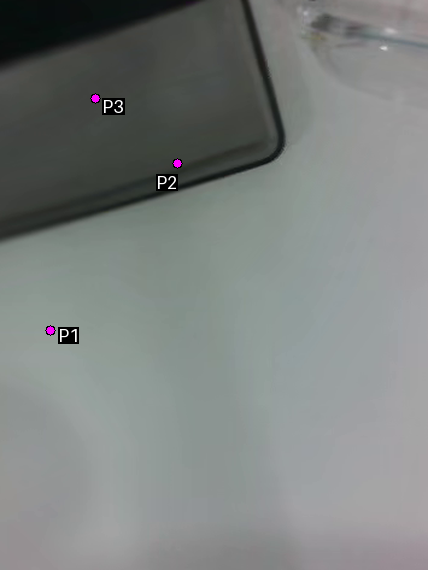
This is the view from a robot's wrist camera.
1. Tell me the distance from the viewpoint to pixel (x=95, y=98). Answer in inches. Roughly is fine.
About 10 inches.
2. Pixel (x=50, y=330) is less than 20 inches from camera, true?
Yes.
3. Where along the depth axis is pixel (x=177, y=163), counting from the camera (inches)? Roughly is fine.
About 10 inches.
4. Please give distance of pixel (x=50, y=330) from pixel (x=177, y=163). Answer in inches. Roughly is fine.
About 3 inches.
